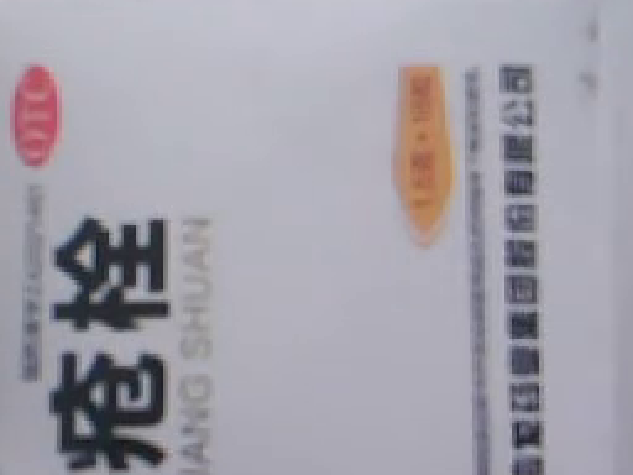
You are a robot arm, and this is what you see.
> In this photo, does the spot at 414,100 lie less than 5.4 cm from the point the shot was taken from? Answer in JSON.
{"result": false}
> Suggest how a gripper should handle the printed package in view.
Grip it gently by its sides so it doesn't get crushed.
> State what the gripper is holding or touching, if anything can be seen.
No gripper is visible in the photo, so nothing can be seen being held or touched.
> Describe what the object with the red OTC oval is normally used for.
It is packaging used to hold and protect over-the-counter medicine.
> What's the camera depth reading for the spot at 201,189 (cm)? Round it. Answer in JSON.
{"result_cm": 10}
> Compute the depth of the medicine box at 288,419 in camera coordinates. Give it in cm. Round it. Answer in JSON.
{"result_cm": 9}
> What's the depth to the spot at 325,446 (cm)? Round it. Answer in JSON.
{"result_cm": 9}
